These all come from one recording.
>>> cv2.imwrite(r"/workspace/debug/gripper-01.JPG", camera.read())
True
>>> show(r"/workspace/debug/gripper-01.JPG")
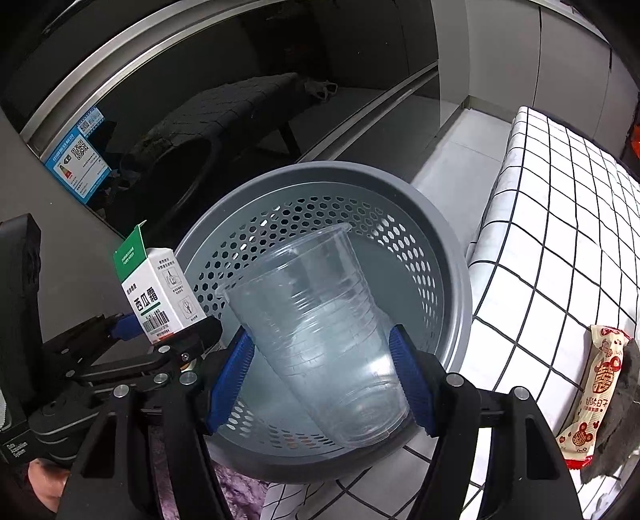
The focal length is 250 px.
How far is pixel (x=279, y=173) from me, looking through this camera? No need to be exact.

0.23 metres

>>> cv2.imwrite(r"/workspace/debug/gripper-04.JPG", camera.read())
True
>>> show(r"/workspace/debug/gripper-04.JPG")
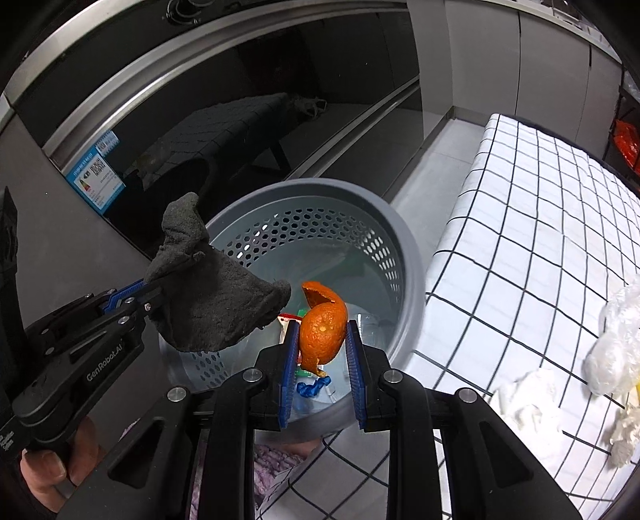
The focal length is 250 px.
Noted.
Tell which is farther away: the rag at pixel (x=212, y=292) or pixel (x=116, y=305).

The rag at pixel (x=212, y=292)

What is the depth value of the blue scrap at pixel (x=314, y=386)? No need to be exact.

0.38 metres

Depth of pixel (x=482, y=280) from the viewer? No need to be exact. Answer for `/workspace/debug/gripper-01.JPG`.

0.15 metres

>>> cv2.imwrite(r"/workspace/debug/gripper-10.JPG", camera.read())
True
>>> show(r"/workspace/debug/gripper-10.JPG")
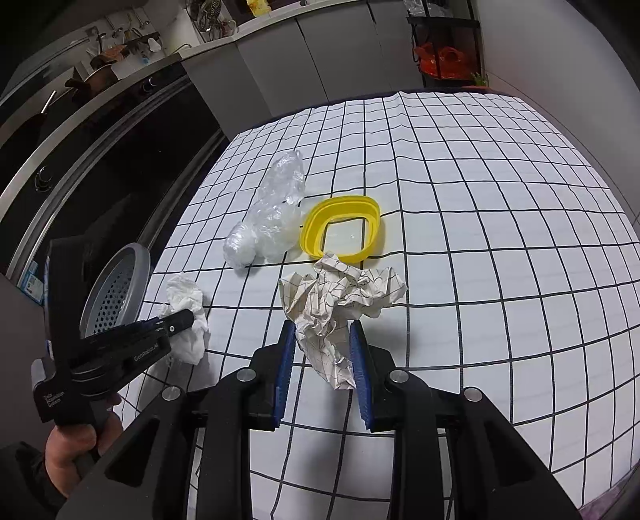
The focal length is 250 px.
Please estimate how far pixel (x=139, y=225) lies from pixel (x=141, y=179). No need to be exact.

0.14 metres

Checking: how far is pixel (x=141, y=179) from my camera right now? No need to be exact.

0.52 metres

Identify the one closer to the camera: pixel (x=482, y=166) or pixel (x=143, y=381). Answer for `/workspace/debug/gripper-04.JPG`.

Pixel (x=482, y=166)

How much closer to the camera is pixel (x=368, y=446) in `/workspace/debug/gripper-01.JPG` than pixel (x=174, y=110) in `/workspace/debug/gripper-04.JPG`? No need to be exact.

0.09 metres

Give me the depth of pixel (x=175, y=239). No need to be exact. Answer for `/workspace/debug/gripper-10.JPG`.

0.34 metres

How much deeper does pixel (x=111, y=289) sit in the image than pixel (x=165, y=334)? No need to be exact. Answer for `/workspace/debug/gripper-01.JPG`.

0.07 metres

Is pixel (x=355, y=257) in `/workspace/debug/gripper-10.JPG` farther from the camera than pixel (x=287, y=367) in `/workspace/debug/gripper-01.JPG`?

Yes

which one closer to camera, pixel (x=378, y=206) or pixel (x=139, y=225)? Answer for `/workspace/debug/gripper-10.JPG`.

Pixel (x=378, y=206)

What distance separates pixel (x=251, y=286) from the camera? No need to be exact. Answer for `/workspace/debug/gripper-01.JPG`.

0.09 metres

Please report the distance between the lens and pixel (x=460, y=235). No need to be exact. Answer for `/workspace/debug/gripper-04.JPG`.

0.20 metres

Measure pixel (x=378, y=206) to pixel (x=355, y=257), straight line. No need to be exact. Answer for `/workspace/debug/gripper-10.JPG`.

0.05 metres

